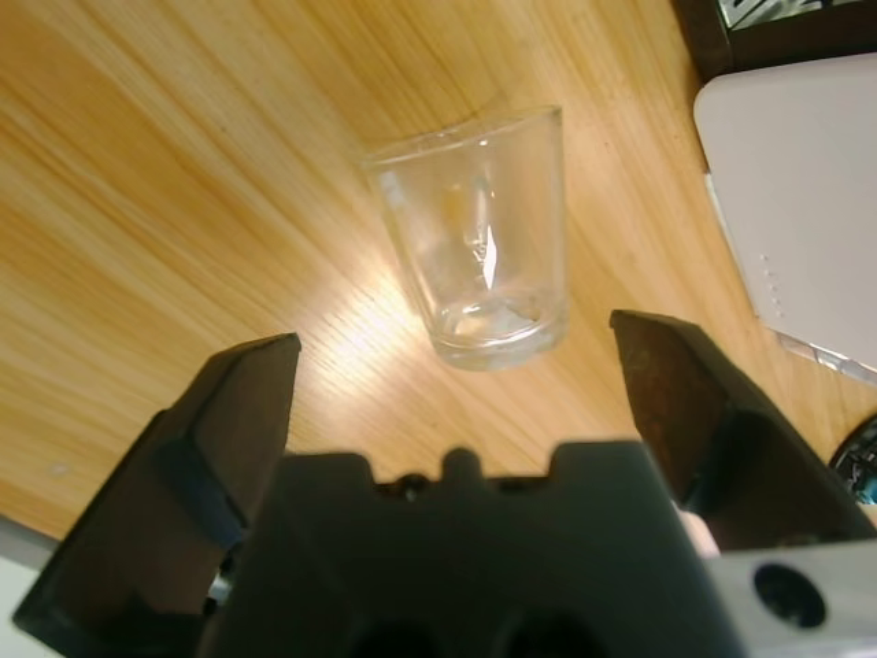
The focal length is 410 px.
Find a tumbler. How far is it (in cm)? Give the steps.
Position in the image: (478, 233)
Edges: (458, 125), (525, 359)
Size in pixels = √((525 - 458)² + (359 - 125)²) = 243 px
Physical size ≈ 12.8 cm
Distance from the camera = focal length × physical size / size in pixels = 410 × 12.8 / 243 = 21.6 cm
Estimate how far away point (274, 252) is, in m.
0.18
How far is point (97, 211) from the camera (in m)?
0.15
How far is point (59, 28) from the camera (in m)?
0.13
